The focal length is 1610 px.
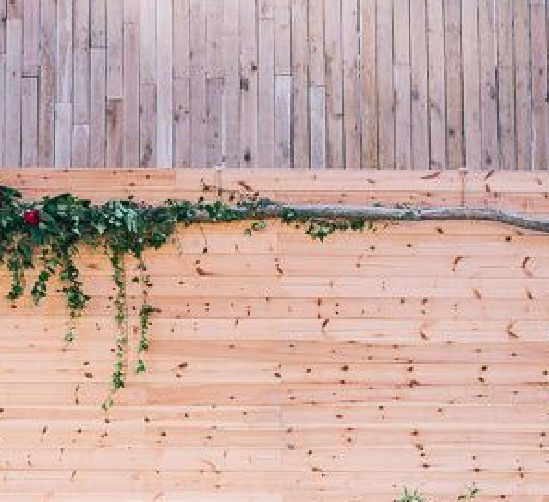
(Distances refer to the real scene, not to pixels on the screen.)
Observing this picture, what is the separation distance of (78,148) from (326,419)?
16.1ft

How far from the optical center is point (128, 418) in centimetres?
927

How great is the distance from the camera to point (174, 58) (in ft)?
44.2

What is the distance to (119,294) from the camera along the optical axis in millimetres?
9378

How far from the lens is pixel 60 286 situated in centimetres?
941

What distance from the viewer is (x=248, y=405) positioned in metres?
9.28

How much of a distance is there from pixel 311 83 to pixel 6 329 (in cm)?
483

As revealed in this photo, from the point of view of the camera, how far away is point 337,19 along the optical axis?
13540 mm

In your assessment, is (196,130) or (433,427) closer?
(433,427)

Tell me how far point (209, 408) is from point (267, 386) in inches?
13.7

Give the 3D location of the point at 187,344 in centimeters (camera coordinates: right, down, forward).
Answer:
(-50, 54, 935)

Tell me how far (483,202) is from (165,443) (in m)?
2.30

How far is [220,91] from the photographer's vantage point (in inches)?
529

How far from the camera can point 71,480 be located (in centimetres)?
923

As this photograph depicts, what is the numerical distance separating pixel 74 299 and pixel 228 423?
112 centimetres

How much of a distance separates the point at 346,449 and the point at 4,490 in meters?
1.93

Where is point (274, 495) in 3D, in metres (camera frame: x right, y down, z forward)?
(0.00, 1.39, 9.18)

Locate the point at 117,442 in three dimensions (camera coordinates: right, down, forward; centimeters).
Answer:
(-88, 108, 924)

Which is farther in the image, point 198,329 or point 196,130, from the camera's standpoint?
point 196,130

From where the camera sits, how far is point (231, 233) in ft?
30.9
